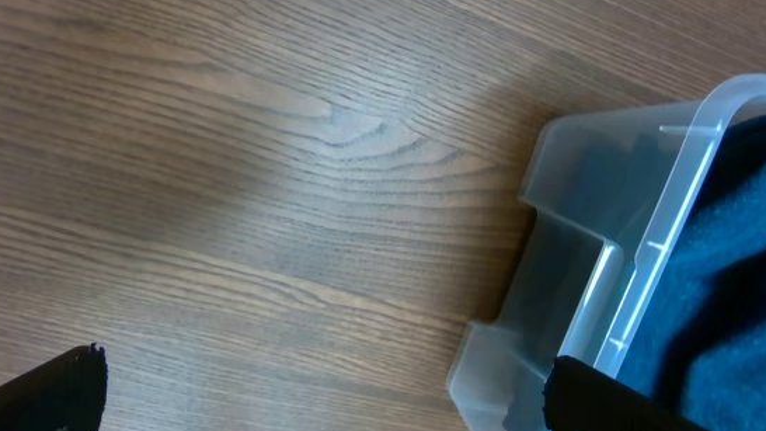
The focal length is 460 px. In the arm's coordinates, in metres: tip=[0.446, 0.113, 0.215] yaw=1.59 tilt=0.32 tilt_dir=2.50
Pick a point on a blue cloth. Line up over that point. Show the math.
Blue cloth: pixel (696, 364)
Going straight down, the gripper lands at: (257, 197)
Gap right in the image ≈ 0.221 m
Gap up in the image ≈ -0.072 m
Image right, in the arm's axes = (cos(yaw), sin(yaw)) = (cos(1.59), sin(1.59)) = (-0.019, 1.000)
Image up, in the arm's axes = (-sin(yaw), cos(yaw)) = (-1.000, -0.019)
Move = gap right × image right + gap up × image up = 0.221 × (-0.019, 1.000) + (-0.072) × (-1.000, -0.019) = (0.068, 0.222) m
Target = tip + move = (0.446, 0.113) + (0.068, 0.222) = (0.514, 0.335) m
Length of the move = √(0.068² + 0.222²) = 0.232 m
Already lined up (within 0.02 m)? 0.232 ≥ 0.02, so no
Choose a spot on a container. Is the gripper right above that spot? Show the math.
Container: pixel (622, 160)
Going straight down, the gripper lands at: (257, 197)
Gap right in the image ≈ 0.199 m
Gap up in the image ≈ 0.031 m
Image right, in the arm's axes = (cos(yaw), sin(yaw)) = (cos(1.59), sin(1.59)) = (-0.019, 1.000)
Image up, in the arm's axes = (-sin(yaw), cos(yaw)) = (-1.000, -0.019)
Move = gap right × image right + gap up × image up = 0.199 × (-0.019, 1.000) + 0.031 × (-1.000, -0.019) = (-0.035, 0.198) m
Target = tip + move = (0.446, 0.113) + (-0.035, 0.198) = (0.411, 0.311) m
Length of the move = √((-0.035)² + 0.198²) = 0.201 m
Lined up (within 0.02 m)? 0.201 ≥ 0.02, so no
